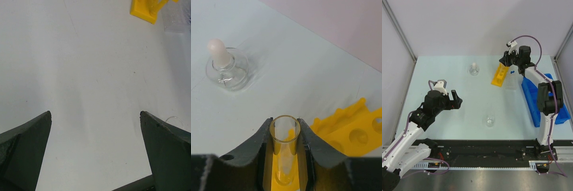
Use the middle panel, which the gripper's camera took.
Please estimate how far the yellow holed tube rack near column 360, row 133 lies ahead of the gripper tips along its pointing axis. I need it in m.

0.030

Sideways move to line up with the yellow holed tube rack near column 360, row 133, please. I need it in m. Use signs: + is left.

-0.091

